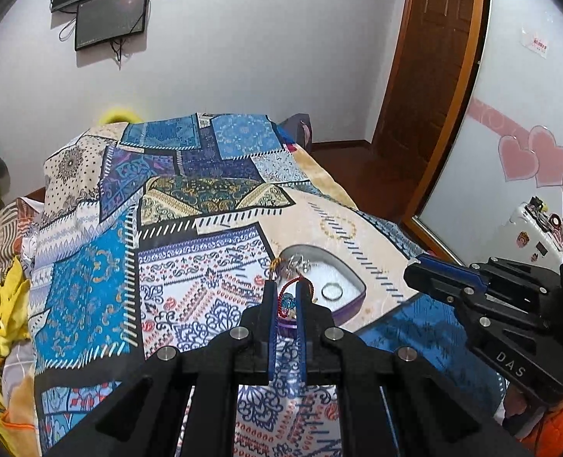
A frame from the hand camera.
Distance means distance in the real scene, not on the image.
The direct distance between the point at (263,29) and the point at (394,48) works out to 1.194m.
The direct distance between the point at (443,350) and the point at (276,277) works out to 0.199m.
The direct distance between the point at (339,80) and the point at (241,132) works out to 1.330m.
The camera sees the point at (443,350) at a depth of 0.181m.
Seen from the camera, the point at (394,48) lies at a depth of 1.422m.
